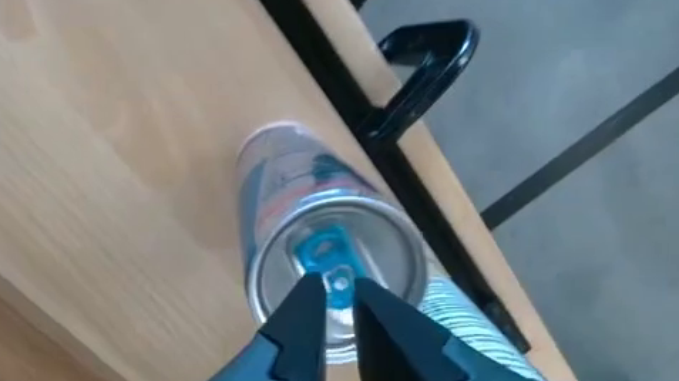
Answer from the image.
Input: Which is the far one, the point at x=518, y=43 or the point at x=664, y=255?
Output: the point at x=664, y=255
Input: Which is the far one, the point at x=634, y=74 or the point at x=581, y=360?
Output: the point at x=581, y=360
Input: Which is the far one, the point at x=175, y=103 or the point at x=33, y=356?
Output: the point at x=33, y=356
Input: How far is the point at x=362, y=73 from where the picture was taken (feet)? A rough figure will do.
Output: approximately 1ft
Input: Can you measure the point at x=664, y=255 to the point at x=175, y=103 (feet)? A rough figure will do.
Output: approximately 6ft
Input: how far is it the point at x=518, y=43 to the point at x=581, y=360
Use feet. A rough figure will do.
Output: approximately 3ft
